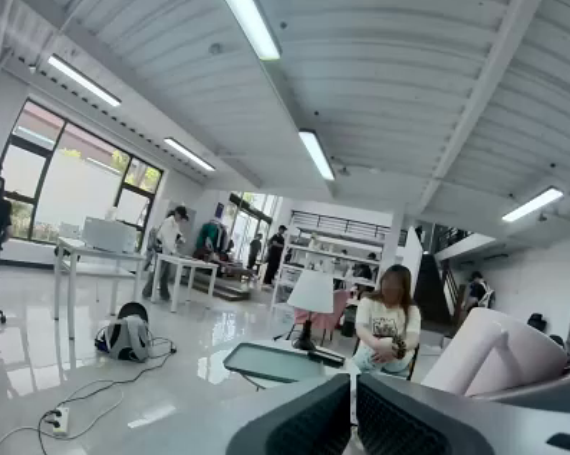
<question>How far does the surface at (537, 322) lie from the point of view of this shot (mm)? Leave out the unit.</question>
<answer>2162</answer>
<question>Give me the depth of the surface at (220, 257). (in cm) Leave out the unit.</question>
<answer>580.3</answer>
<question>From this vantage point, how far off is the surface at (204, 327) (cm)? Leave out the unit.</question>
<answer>265.3</answer>
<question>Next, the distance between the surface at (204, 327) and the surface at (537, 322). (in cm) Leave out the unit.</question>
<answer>610.4</answer>
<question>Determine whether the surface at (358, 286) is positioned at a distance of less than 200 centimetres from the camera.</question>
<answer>No.</answer>
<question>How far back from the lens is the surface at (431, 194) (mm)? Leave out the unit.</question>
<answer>3159</answer>
